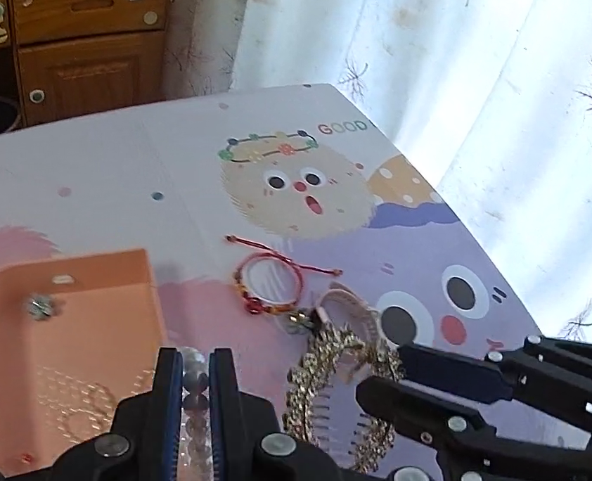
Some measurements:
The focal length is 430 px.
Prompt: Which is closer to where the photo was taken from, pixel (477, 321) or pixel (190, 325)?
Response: pixel (190, 325)

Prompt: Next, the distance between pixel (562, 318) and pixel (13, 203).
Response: 60.3cm

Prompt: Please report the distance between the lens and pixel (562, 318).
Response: 43.5cm

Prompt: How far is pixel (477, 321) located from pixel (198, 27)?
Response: 71.0cm

